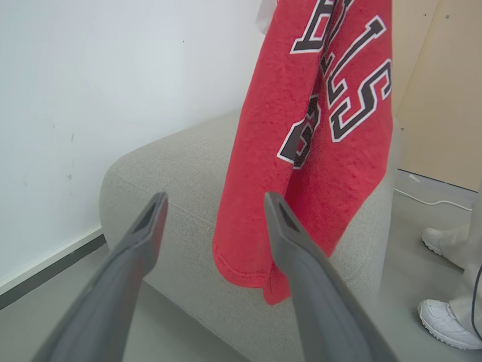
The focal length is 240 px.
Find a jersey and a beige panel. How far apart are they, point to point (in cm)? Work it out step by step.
Jersey: pixel (319, 151), depth ≈ 19.9 cm
Beige panel: pixel (454, 90), depth ≈ 114.9 cm
Gap across the image ≈ 125.6 cm
Depth gap = 114.9 - 19.9 = 95.0 cm
Total distance = √(gap across the image² + depth gap²) = √(125.6² + 95.0²) = 157.5 cm
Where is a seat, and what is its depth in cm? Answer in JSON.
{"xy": [173, 166], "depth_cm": 46.0}
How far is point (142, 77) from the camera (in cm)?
67.8
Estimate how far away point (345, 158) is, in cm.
18.6
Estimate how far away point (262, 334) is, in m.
0.34
